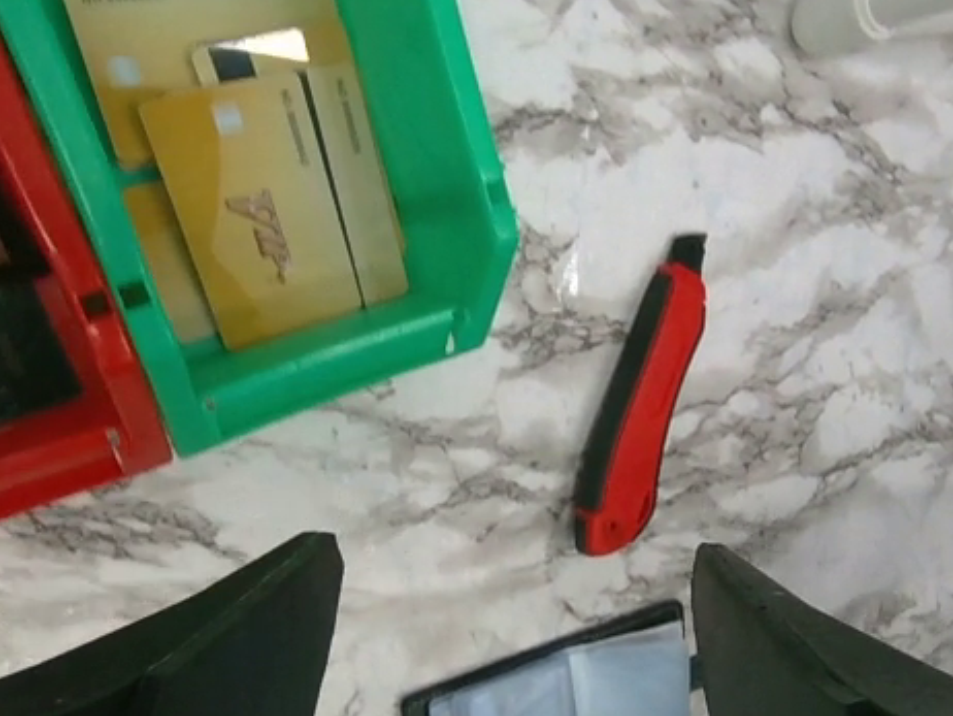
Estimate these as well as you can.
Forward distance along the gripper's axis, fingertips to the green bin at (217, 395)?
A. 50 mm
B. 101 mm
B

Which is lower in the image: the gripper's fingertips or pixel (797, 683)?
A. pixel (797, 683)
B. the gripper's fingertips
A

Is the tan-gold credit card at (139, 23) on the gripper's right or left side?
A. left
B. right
A

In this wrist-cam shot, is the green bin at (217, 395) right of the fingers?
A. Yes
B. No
B

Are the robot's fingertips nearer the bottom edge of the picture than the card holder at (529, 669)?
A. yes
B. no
B

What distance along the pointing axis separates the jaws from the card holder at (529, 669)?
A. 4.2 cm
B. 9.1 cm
B

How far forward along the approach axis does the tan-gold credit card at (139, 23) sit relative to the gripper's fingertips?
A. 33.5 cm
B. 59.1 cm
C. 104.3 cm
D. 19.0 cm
D

